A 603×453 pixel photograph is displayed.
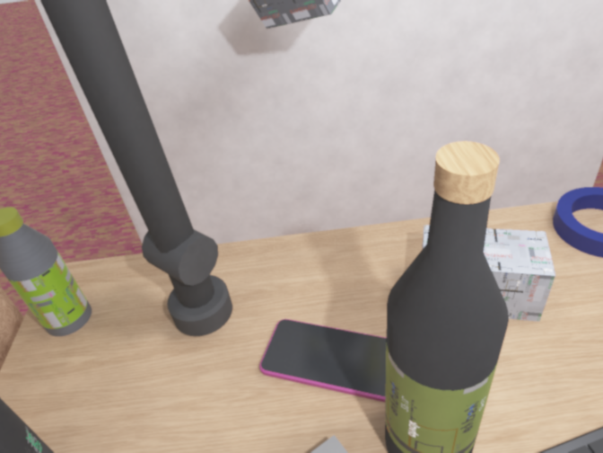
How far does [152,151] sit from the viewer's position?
410 millimetres

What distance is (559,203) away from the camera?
615mm

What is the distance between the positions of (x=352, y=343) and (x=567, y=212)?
1.066ft

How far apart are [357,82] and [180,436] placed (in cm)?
64.1

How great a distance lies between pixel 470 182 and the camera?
0.751 feet

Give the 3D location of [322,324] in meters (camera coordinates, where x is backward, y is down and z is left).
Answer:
(-0.544, 0.109, -0.024)

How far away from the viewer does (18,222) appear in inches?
19.30

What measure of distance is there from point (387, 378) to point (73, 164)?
7.059ft

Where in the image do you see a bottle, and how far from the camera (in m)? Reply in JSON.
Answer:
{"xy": [446, 315], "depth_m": 0.277}

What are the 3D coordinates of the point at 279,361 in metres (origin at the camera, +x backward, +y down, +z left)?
(-0.503, 0.139, 0.022)

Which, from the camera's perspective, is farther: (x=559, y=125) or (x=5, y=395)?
(x=559, y=125)

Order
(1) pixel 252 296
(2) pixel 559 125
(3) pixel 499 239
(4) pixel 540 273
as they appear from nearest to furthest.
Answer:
(4) pixel 540 273
(3) pixel 499 239
(1) pixel 252 296
(2) pixel 559 125

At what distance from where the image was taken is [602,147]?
990 mm

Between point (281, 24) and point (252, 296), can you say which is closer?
point (281, 24)

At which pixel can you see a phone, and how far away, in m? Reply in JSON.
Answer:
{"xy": [327, 359], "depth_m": 0.500}

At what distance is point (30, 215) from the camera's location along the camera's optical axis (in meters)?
1.933

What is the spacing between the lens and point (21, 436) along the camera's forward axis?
15.65 inches

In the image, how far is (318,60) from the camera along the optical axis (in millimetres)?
833

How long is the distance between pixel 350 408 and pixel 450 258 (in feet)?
0.847
